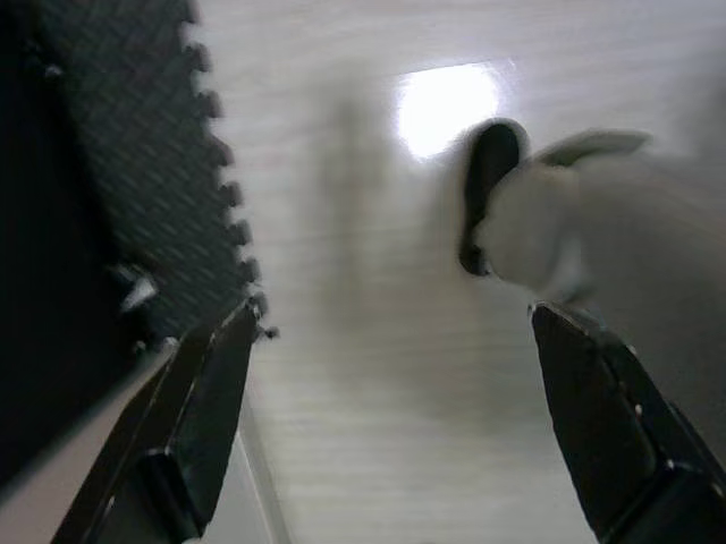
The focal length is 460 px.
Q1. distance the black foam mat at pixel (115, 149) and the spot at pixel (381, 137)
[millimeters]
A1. Close to 322 mm.

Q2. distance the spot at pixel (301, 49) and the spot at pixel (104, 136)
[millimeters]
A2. Close to 256 mm.

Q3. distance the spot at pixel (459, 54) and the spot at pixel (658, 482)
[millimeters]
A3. Close to 551 mm.

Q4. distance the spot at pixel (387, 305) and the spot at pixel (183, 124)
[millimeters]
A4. Close to 342 mm.

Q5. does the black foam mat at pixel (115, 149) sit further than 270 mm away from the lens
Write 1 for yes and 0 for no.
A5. 1

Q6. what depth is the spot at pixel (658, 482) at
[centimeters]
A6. The depth is 6.8 cm.

